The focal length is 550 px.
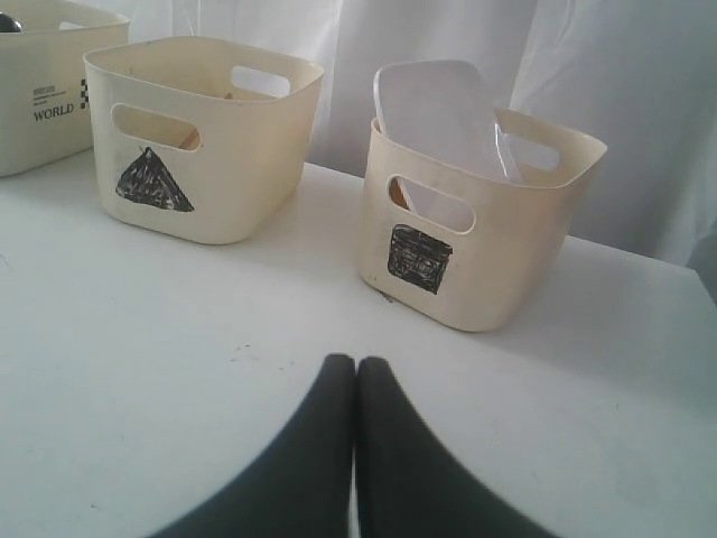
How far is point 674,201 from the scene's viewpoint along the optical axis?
72.0 centimetres

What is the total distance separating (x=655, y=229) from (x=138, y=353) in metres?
0.661

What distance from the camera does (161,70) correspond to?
59.9cm

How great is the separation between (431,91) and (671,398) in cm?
34.2

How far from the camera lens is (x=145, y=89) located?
0.445 meters

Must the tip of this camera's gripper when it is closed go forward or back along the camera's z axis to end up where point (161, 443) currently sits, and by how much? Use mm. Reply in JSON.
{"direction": "forward", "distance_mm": 208}

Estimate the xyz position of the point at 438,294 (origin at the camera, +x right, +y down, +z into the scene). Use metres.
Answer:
(0.068, 0.041, 0.461)

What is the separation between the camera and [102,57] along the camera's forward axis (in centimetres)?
50.5

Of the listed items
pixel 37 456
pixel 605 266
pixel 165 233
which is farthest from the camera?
pixel 605 266

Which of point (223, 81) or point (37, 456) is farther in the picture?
point (223, 81)

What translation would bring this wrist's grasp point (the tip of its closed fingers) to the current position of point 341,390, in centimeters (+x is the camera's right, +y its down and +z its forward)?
(-0.2, -0.6, -2.1)

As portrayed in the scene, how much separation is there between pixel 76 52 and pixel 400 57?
0.383 meters

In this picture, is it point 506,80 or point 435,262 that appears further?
point 506,80

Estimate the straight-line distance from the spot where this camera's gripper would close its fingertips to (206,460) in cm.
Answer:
24.0

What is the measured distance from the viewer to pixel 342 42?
2.432 feet

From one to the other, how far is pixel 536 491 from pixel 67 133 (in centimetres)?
57.0

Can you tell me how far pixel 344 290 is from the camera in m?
0.500

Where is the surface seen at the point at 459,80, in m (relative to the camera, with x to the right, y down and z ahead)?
(0.108, -0.173, 0.583)

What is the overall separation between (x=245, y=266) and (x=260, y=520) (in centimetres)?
45.5

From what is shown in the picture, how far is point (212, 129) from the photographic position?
0.453 m

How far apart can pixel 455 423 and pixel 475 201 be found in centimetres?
15.7

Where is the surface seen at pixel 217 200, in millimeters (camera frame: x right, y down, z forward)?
(-125, -40, 495)

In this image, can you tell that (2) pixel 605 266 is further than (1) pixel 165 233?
Yes

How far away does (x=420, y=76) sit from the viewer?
52.9cm

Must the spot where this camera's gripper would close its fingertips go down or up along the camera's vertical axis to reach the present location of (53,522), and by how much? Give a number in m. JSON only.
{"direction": "down", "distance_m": 0.106}

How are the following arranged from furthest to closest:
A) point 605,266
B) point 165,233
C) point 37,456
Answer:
1. point 605,266
2. point 165,233
3. point 37,456

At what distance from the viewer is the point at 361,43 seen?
73.5cm
